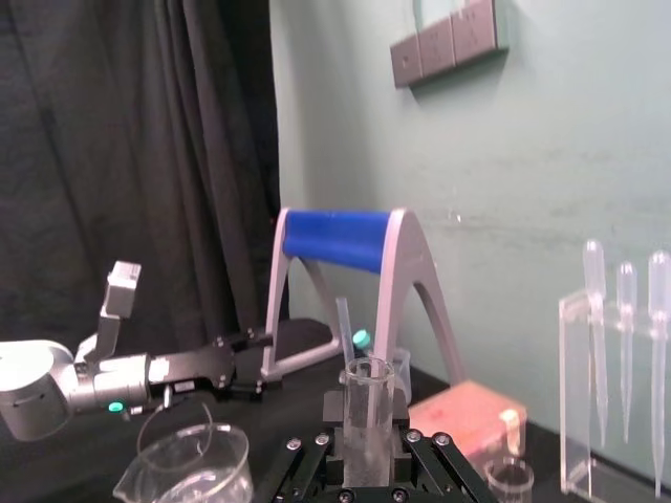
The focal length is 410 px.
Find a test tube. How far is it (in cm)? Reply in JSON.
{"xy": [364, 471], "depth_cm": 14.7}
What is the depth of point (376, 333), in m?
0.45
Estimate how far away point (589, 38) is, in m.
0.59
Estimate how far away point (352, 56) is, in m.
1.05
